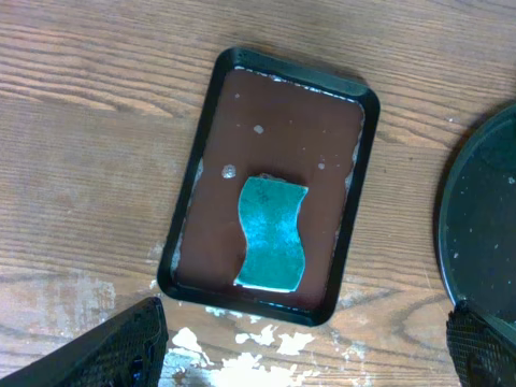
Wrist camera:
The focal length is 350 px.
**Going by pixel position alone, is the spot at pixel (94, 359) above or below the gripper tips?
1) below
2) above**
1)

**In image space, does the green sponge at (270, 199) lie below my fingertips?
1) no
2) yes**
1)

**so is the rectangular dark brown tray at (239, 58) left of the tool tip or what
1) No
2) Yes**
2)

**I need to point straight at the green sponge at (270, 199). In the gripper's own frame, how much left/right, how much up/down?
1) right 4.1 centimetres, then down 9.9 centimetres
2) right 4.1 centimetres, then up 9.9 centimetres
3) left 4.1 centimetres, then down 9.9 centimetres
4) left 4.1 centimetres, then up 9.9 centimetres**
3)

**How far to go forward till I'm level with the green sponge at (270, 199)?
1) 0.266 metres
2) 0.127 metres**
1)

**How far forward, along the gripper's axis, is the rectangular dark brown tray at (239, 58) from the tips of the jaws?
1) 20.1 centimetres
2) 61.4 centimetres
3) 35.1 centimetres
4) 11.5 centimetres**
3)

